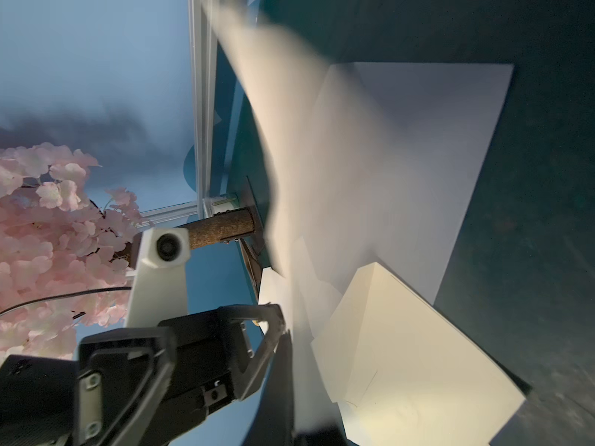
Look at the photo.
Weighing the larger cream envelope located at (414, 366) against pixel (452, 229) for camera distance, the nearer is pixel (452, 229).
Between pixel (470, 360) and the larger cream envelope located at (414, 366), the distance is 0.056 m.
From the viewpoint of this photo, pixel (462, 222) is 0.153 m away.
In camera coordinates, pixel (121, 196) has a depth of 0.433 m.
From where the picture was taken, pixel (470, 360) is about 0.171 m away.
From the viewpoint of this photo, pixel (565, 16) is 0.097 m away.
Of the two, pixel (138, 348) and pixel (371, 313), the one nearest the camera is pixel (138, 348).
